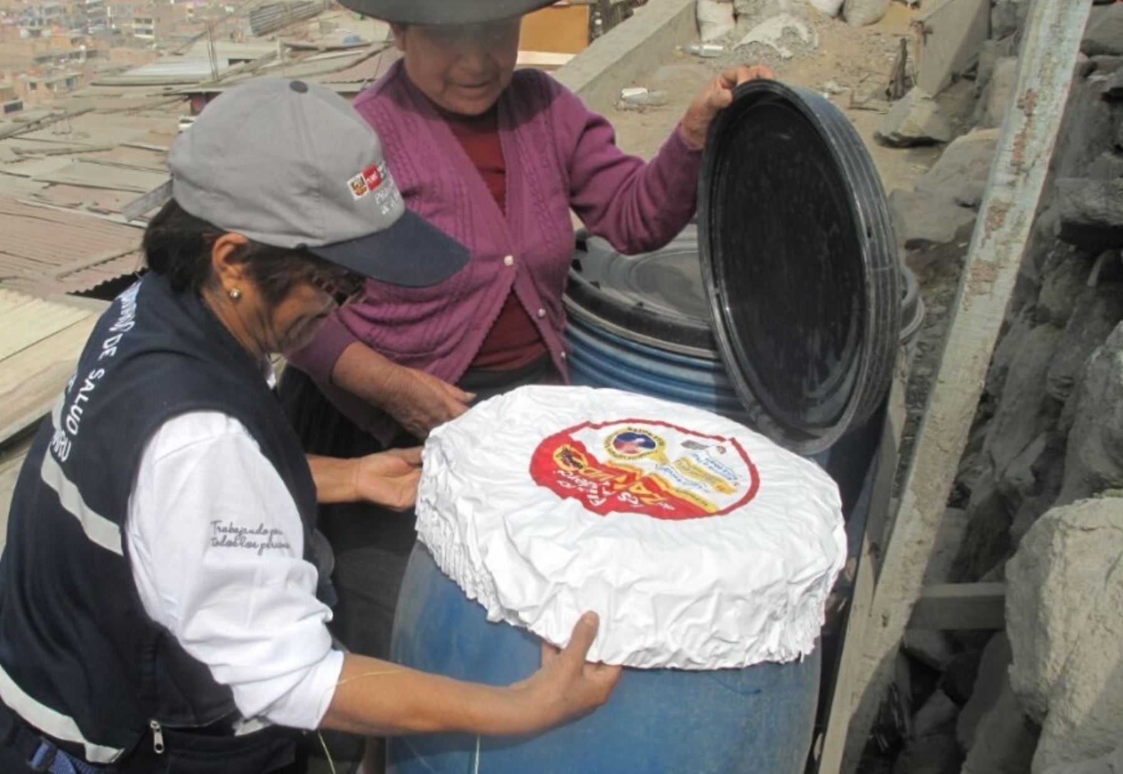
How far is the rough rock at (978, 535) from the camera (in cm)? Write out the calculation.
Edges: (989, 477), (963, 581)
Actual size: about 31.1 cm
Size in pixels = sqrt((989 - 963)^2 + (581 - 477)^2) = 107 px
Focal length: about 1050 px
Depth = focal length * actual size / size in pixels = 1050 * 31.1 / 107 = 305.2 cm
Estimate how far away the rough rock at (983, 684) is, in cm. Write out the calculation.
Edges: (1005, 633), (963, 749)
Actual size: about 30.7 cm
Size in pixels = sqrt((1005 - 963)^2 + (749 - 633)^2) = 123 px
Depth = focal length * actual size / size in pixels = 1050 * 30.7 / 123 = 262.1 cm
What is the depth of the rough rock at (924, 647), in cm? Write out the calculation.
Edges: (902, 647), (952, 647)
Actual size: about 15.0 cm
Size in pixels = 952 - 902 = 50 px
Depth = focal length * actual size / size in pixels = 1050 * 15.0 / 50 = 315.0 cm
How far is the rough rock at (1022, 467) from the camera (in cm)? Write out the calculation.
Edges: (1050, 433), (1009, 496)
Actual size: about 20.1 cm
Size in pixels = sqrt((1050 - 1009)^2 + (496 - 433)^2) = 75 px
Depth = focal length * actual size / size in pixels = 1050 * 20.1 / 75 = 281.4 cm
